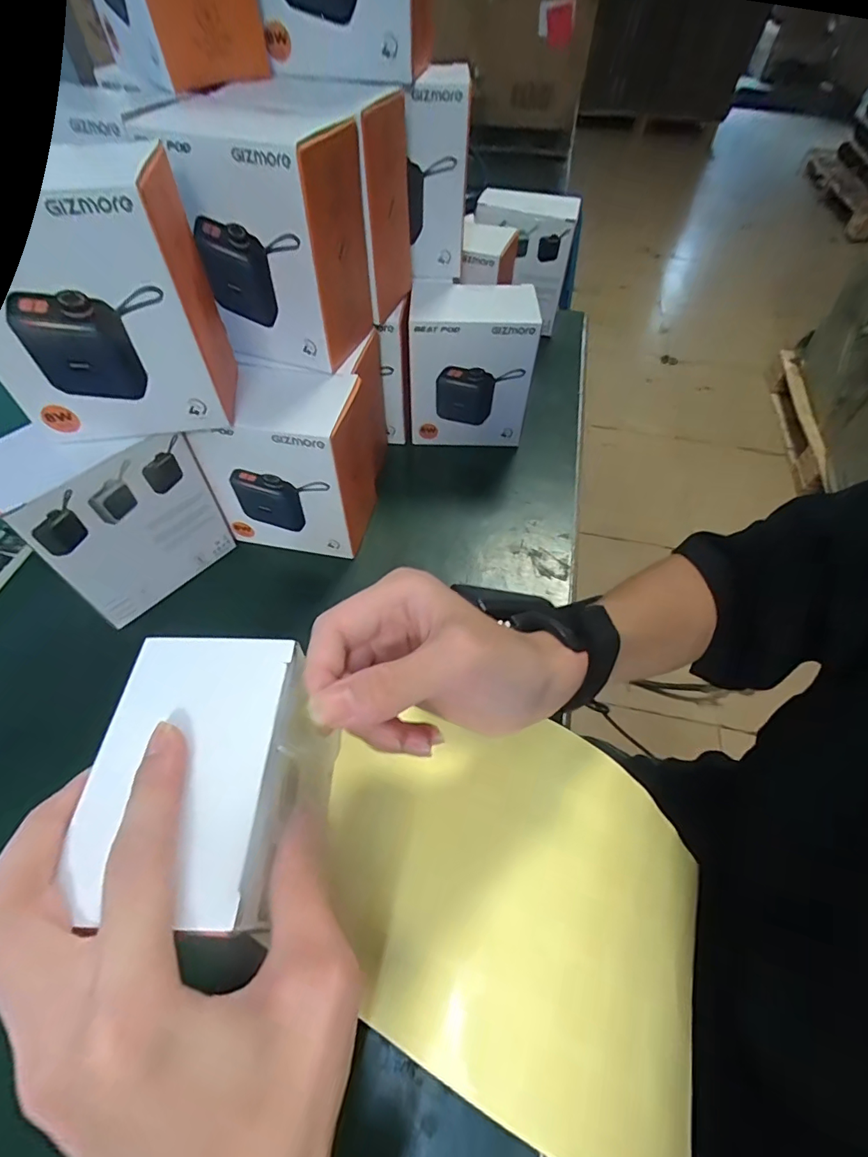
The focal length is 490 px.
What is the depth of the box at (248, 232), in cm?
28.7
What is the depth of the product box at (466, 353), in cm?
41.6
